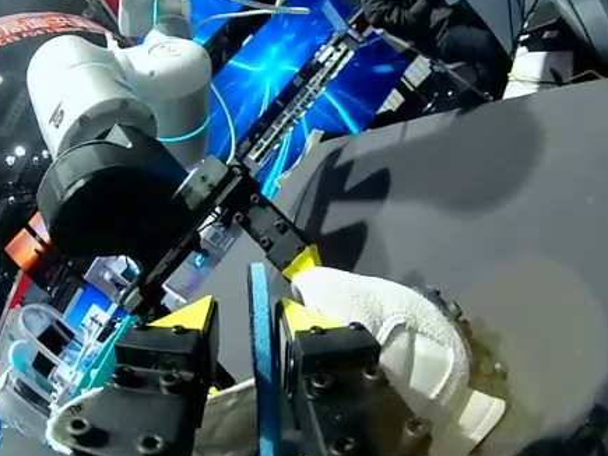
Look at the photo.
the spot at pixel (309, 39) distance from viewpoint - 7 feet.
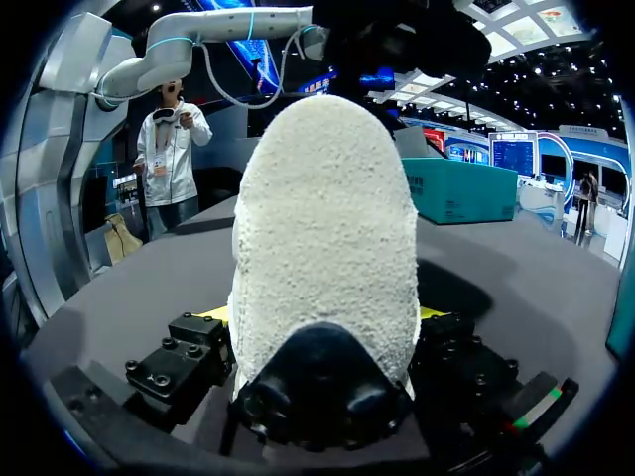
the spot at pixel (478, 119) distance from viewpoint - 17 feet.
